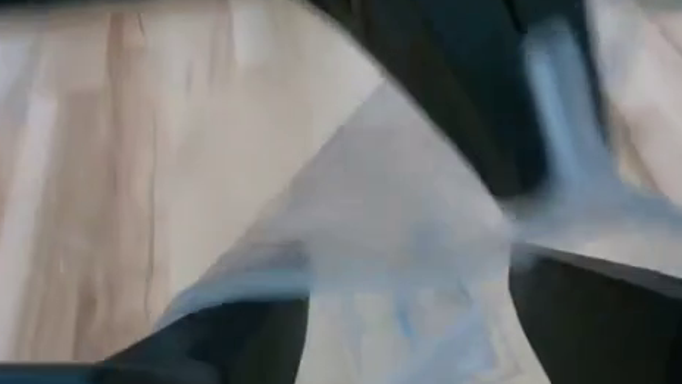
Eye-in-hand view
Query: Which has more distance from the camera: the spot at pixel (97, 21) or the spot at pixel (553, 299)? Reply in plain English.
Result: It's the spot at pixel (97, 21).
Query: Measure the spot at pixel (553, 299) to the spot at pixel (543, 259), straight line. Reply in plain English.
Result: approx 1.1 centimetres
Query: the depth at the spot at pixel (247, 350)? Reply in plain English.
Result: Estimated at 7.0 centimetres.
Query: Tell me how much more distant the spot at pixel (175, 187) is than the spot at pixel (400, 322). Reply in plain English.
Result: Around 4.9 centimetres deeper.
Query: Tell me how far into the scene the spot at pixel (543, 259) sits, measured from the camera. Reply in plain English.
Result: That's 9.1 centimetres.
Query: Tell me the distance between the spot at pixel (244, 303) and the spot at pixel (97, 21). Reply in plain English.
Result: The distance is about 34.7 centimetres.
